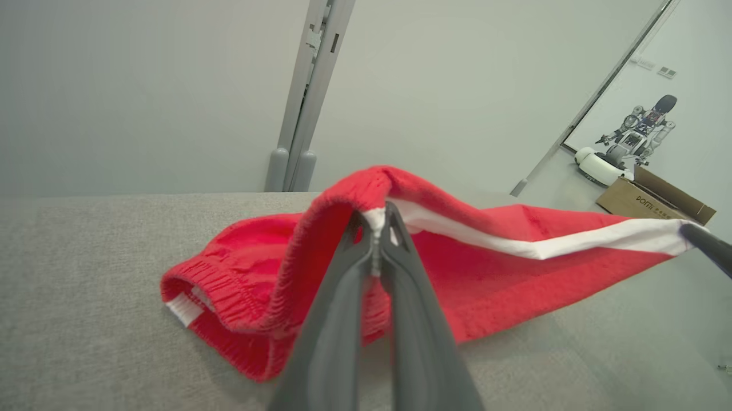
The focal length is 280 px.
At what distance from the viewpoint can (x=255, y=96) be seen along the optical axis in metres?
0.535

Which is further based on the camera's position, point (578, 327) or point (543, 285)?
point (578, 327)

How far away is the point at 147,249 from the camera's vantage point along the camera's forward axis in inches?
7.95

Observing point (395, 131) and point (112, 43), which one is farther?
point (395, 131)

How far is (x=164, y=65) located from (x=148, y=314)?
43.8cm

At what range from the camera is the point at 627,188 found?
6.639 ft

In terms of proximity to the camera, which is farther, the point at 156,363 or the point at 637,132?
the point at 637,132

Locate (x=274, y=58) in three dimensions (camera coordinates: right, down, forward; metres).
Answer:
(-0.170, -0.250, 0.507)

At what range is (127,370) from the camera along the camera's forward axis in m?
0.140

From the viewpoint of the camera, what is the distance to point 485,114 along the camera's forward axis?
0.836m

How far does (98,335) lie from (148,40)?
0.448 m

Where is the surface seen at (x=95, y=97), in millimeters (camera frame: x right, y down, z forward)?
(-433, -154, 421)

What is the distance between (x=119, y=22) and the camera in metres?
0.379

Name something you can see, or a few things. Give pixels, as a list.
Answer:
- brown cardboard box (647, 201)
- red garment (486, 274)

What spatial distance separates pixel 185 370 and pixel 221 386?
0.073ft

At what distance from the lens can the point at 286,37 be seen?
0.494 m

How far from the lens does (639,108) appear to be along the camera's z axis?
324.0cm

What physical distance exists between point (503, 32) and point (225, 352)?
828 millimetres
